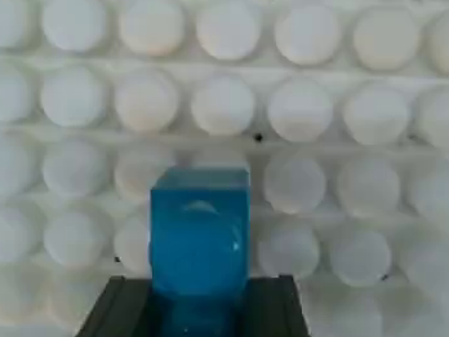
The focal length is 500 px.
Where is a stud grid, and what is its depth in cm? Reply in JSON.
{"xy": [203, 21], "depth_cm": 19.9}
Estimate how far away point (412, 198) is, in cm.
21.4
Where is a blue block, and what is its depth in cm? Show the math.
Position in the image: (198, 242)
Edges: (156, 307), (241, 307)
Size in the image = 241 − 156 = 85 px
Real size ≈ 2.3 cm
Depth = focal length × real size ÷ size in the image = 500 × 2.3 ÷ 85 = 13.5 cm
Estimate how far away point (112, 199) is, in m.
0.220
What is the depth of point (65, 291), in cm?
22.6
